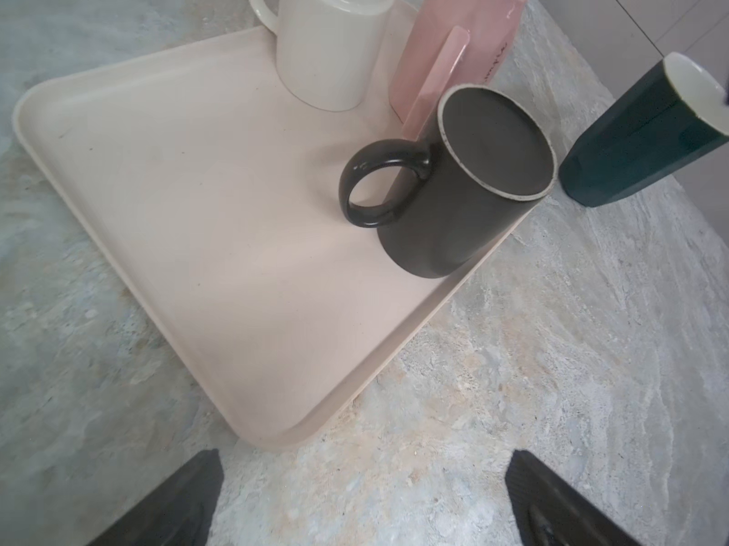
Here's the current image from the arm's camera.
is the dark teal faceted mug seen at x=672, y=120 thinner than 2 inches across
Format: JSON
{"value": false}
